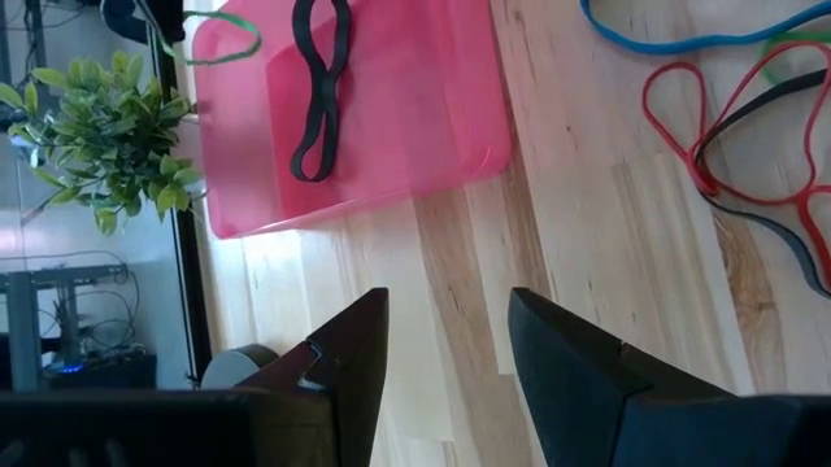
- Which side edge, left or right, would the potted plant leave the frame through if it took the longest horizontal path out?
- Right.
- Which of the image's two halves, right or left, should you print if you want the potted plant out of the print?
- Right.
